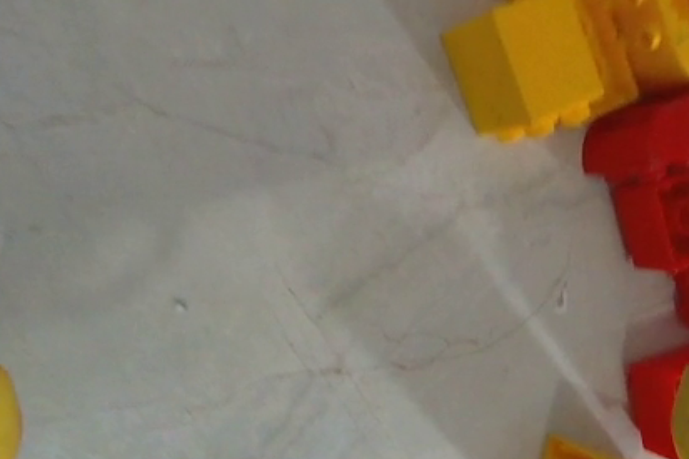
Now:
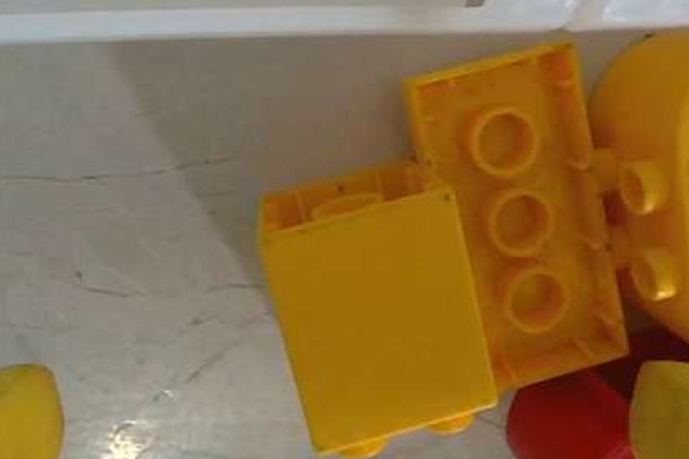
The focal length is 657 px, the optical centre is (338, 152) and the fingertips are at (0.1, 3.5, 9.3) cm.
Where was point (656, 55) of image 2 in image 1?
out of view
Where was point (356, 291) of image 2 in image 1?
[533, 36]
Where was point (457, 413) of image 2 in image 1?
[583, 101]
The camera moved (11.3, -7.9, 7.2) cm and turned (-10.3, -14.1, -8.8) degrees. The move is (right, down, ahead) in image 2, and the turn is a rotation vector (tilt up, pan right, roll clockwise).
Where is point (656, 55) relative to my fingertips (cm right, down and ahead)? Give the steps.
Same point in image 1: out of view, so can't triangulate
Depth ≈ 11.8 cm
Right of the camera = (x - centre x) × depth / focal length = (656 - 338) × 11.8 / 657 = 5.7 cm
Down from the camera = (y - centre y) × depth / focal length = (55 - 152) × 11.8 / 657 = -1.7 cm
Offset = (right, down, depth) - fingertips = (5.7, -1.7, 11.8) - (0.1, 3.5, 9.3) = (5.6, -5.2, 2.5) cm
Between the fingers? no
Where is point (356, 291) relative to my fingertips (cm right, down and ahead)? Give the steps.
Same point in image 1: (533, 36)
Lens distortion: small
With the camera's turn undone = (533, 36) rotated by (10.3, 14.1, 8.8) degrees = (772, -62)
Parallax in x = 772 - 356 = 416 px
Pixels from centre = 772 - 338 = 434 px
Depth = (focal length × move right - pixels from centre × move ahead) / parallax = (657 × 11.3 - 434 × 7.2) / 416 = (7424.1 - 3124.8) / 416 = 4299.3 / 416 = 10.3 cm
Right of the camera = (x - centre x) × depth / focal length = (356 - 338) × 10.3 / 657 = 0.3 cm
Down from the camera = (y - centre y) × depth / focal length = (291 - 152) × 10.3 / 657 = 2.2 cm
Offset = (right, down, depth) - fingertips = (0.3, 2.2, 10.3) - (0.1, 3.5, 9.3) = (0.2, -1.3, 1.0) cm
Between the fingers? no
